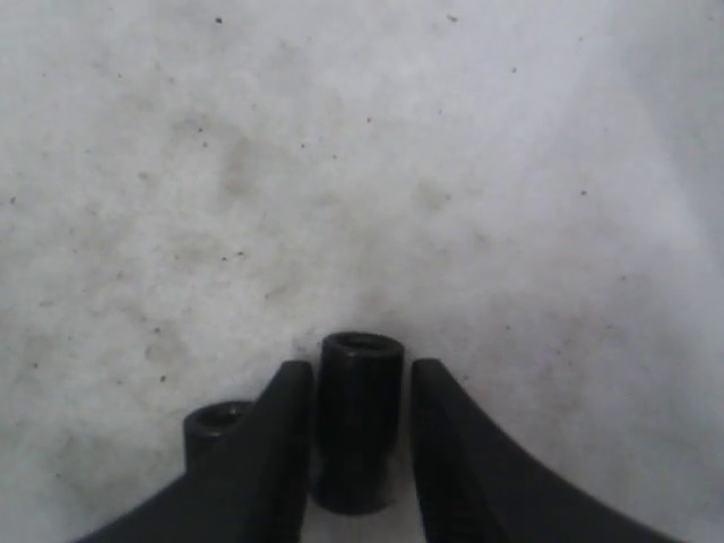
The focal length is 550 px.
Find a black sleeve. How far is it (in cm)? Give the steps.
Position in the image: (360, 436)
Opposite edges: (316, 421), (399, 426)
Apparent size = √((399 - 316)² + (426 - 421)²) = 83 px
True size ≈ 1.7 cm
Distance = focal length × true size / apparent size = 550 × 1.7 / 83 = 11.3 cm
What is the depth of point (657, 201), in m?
0.126
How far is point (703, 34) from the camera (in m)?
0.124
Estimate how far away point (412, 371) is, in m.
0.114
